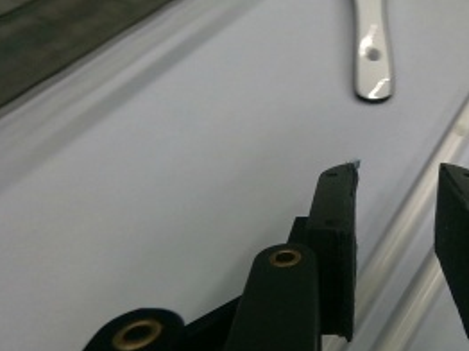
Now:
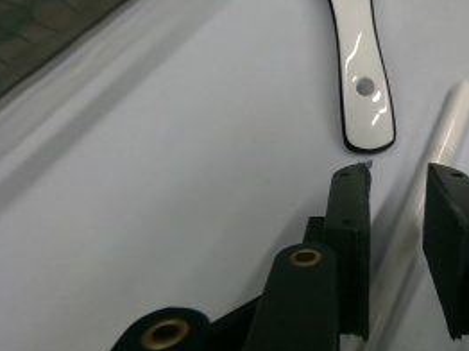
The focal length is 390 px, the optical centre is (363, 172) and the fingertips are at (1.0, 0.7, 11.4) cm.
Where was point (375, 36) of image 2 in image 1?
[384, 23]
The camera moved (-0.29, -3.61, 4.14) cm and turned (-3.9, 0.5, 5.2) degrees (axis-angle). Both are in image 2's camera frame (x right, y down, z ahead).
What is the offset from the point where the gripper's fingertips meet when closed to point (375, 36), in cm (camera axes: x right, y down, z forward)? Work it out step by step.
Match in image 1: (384, 23)
Lens distortion: small
Without the rotation = (384, 23) rotated by (3.9, -0.5, -5.2) degrees = (366, -9)
Disparity in y = -9 − 36 = -45 px
Pixels from centre = -9 − 172 = -181 px
Depth = (focal length × move down − pixels from centre × move ahead) / disparity = (390 × (-3.61) − (-181) × 4.14) / (-45) = (-1407.9 − (-749.34)) / (-45) = -658.56 / (-45) = 14.6 cm
Right of the camera = (x − centre x) × depth / focal length = (375 − 363) × 14.6 / 390 = 0.4 cm
Down from the camera = (y − centre y) × depth / focal length = (36 − 172) × 14.6 / 390 = -5.1 cm
From the fingertips = (right, down, depth) − fingertips = (0.4, -5.1, 14.6) − (1.0, 0.7, 11.4) = (-0.6, -5.8, 3.2) cm
Between the fingers? no
